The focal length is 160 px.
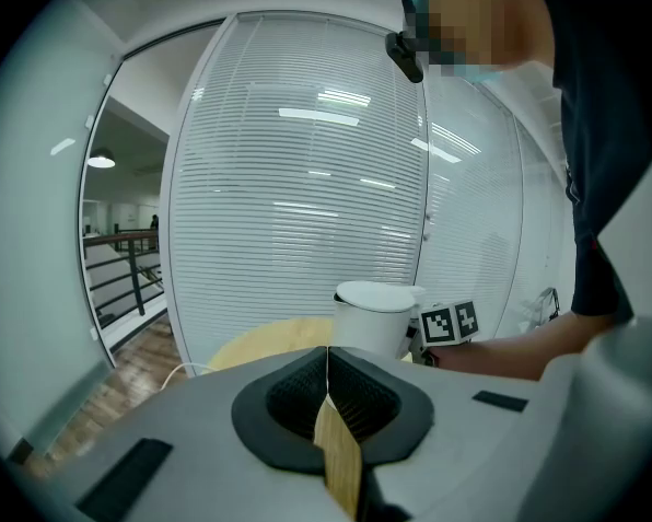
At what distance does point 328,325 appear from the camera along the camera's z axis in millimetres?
651

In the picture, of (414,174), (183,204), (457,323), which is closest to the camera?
(457,323)

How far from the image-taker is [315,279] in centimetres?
67.1

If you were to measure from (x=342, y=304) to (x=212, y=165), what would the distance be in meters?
0.70

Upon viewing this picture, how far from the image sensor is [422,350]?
0.768 feet

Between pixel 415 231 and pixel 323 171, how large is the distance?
480 mm

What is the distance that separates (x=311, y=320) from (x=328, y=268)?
9.33 inches

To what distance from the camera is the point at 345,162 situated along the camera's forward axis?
606 millimetres

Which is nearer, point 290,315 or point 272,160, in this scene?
point 272,160

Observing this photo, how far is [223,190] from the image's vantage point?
1.808 feet

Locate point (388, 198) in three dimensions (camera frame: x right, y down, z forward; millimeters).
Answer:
(267, -267, 656)

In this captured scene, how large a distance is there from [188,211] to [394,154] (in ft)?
2.92

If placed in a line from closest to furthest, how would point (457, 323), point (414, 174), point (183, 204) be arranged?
point (457, 323), point (183, 204), point (414, 174)

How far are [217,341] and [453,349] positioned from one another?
869 millimetres

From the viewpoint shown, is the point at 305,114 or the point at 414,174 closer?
the point at 305,114

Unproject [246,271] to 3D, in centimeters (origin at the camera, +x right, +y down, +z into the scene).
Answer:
(-31.6, 4.3, 61.8)

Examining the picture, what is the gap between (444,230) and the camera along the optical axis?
0.72 meters

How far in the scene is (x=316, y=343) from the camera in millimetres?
514

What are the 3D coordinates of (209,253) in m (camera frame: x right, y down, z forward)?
(-0.465, -0.033, 0.580)

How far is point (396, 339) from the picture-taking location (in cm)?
23.8

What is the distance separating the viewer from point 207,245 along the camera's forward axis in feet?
1.88

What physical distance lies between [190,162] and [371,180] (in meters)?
0.75
